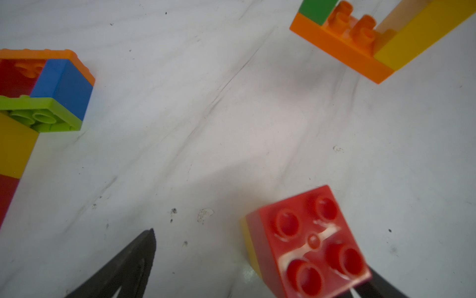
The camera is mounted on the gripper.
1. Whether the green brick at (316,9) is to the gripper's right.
Yes.
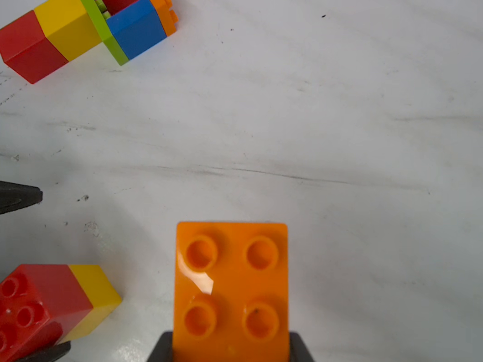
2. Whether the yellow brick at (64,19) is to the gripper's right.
No.
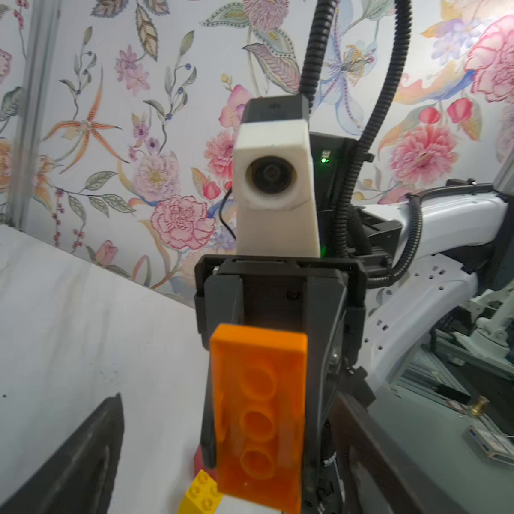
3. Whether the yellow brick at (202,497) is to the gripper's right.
No.
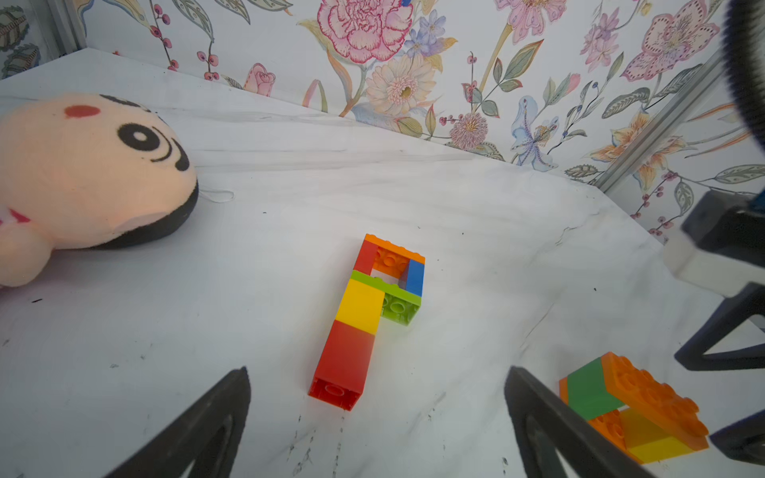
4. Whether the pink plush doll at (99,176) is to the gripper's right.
No.
